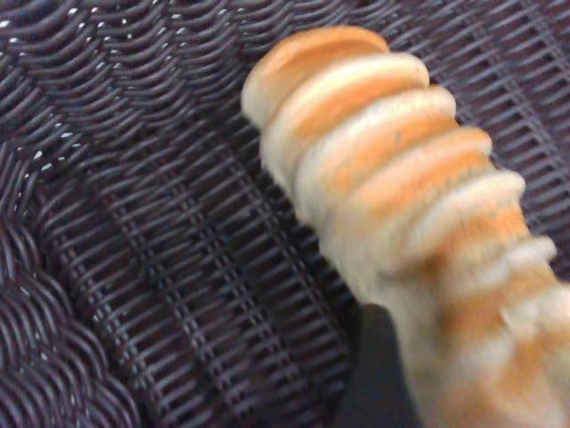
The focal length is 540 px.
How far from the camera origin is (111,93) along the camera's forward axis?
255 millimetres

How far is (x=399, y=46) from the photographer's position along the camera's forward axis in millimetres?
268

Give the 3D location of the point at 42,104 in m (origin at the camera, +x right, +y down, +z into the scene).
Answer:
(-0.112, -0.052, 0.248)

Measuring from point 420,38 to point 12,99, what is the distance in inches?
7.54

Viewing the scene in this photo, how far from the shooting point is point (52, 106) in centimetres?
25.0

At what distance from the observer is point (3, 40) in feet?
0.745

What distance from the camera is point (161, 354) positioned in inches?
10.08

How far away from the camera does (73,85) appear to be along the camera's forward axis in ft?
0.810

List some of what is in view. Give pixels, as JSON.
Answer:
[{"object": "basket floor", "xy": [161, 267]}, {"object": "ridged loaf", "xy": [392, 177]}]

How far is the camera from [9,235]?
0.257m

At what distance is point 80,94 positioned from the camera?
9.86 inches

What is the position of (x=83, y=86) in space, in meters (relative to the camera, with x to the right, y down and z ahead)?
(-0.094, -0.061, 0.249)
